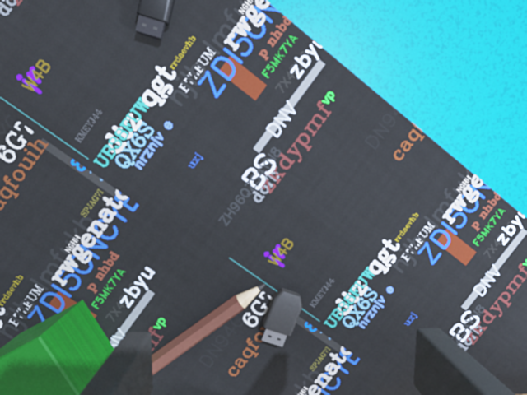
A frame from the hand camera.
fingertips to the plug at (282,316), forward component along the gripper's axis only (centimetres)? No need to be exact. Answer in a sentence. Moving straight along its axis, the tool tip reaches the level of the plug at (282,316) after 8 centimetres.
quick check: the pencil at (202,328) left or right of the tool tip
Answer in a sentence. With the gripper as reference, the pencil at (202,328) sits to the left.
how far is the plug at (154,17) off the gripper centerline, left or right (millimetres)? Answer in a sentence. The lateral offset of the plug at (154,17) from the gripper fingertips is 65 millimetres to the left.
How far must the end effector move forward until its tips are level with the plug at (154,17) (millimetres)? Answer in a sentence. The axial distance from the jaws to the plug at (154,17) is 80 millimetres.
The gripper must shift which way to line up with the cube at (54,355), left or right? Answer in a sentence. To center on the cube at (54,355), the arm must translate left.
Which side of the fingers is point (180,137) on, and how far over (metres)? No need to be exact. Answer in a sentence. The sideways correction needed to align the end effector with point (180,137) is 0.05 metres to the left.
